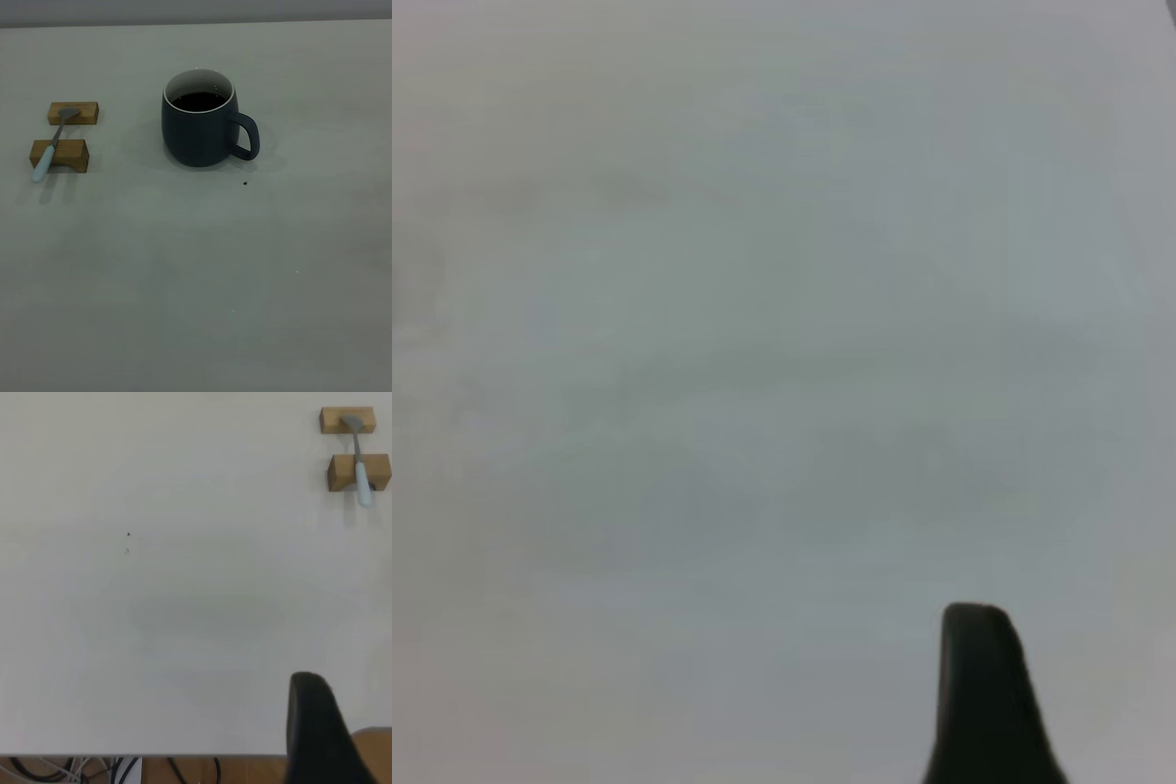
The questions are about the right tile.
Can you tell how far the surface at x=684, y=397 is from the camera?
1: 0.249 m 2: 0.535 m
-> 2: 0.535 m
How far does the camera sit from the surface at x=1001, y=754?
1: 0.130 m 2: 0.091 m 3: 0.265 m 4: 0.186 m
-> 2: 0.091 m
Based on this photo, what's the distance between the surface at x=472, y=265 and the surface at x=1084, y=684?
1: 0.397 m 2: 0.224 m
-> 1: 0.397 m
